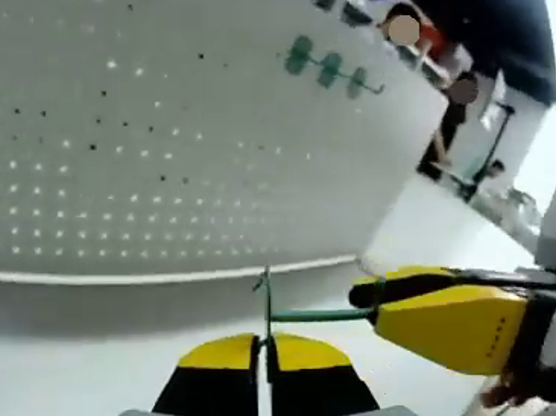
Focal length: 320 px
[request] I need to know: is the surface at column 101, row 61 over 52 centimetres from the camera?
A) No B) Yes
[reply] A
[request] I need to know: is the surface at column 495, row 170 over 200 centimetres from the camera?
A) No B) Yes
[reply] B
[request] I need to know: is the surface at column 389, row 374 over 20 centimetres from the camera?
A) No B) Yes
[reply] B
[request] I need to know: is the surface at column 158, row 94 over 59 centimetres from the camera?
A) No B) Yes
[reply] A
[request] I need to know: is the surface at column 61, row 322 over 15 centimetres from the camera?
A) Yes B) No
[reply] A
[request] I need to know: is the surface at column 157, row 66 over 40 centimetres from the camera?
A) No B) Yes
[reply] A
